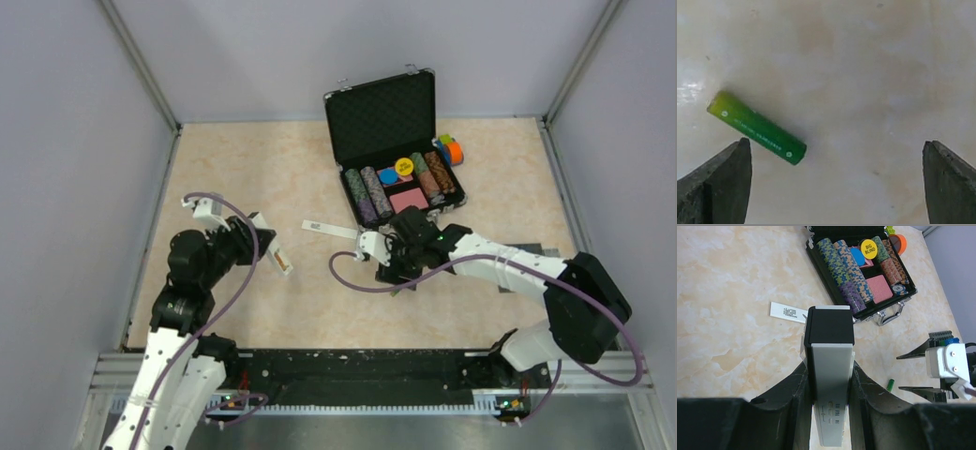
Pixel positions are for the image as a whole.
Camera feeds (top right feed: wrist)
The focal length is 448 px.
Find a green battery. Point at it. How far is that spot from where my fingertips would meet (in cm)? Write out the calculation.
Where the fingertips would meet: at (836, 153), depth ≈ 14.9 cm
Green battery: at (755, 129), depth ≈ 18.3 cm
Ahead = object depth - fingertip depth = 18.3 - 14.9 = 3.4 cm
Right of the fingertips ≈ -3.4 cm
Down from the fingertips ≈ -0.5 cm
Straight-line distance = sqrt(ahead^2 + right^2 + down^2) = sqrt(3.4^2 + (-3.4)^2 + (-0.5)^2) = 4.8 cm
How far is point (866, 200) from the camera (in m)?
0.209
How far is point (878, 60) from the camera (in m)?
0.185
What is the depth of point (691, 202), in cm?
9.3
